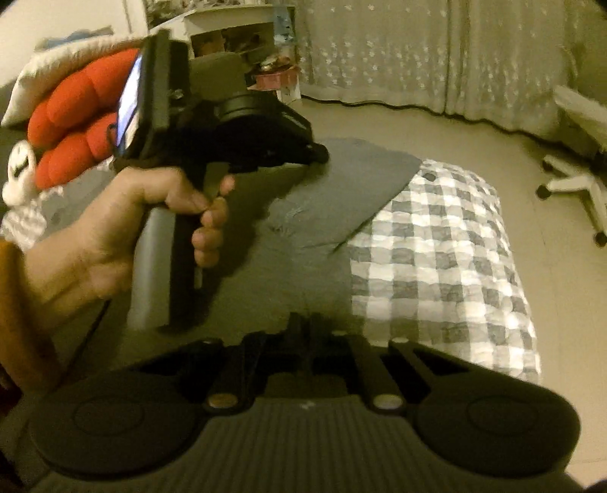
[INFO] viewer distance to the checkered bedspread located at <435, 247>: 20 cm
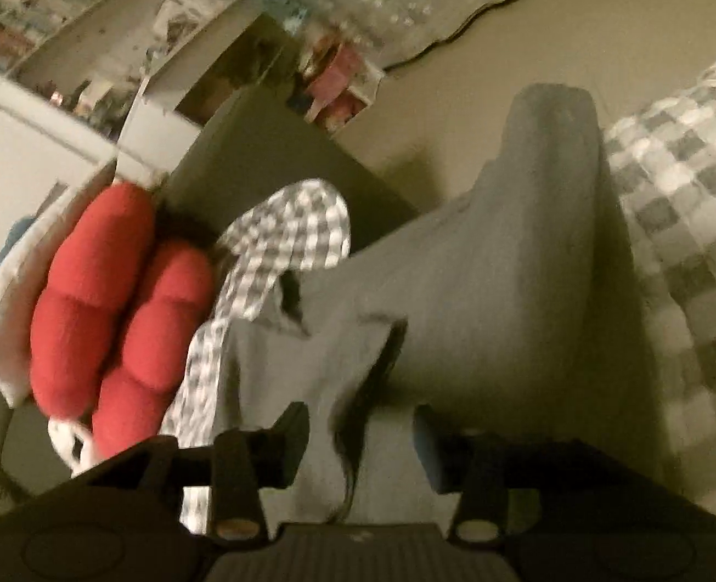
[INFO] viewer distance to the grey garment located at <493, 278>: 15 cm
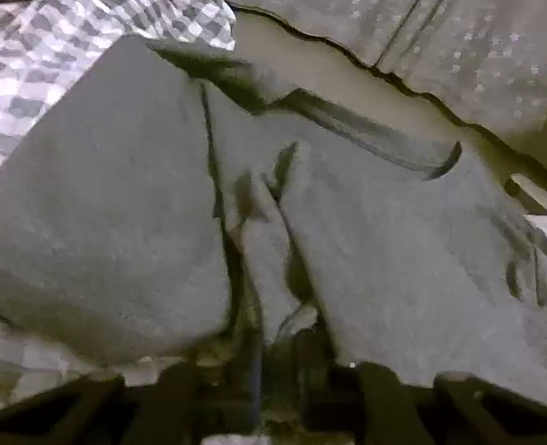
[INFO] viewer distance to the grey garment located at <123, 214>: 20 cm
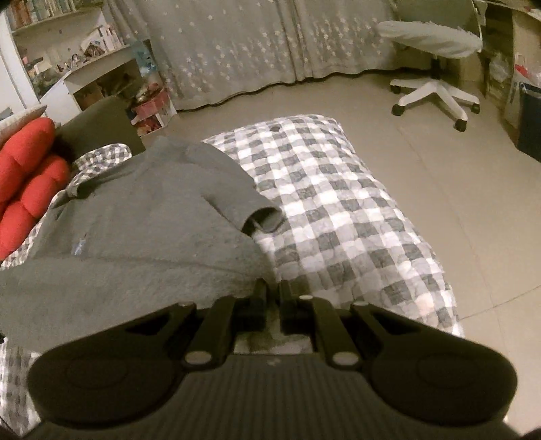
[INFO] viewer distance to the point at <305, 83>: 156 cm
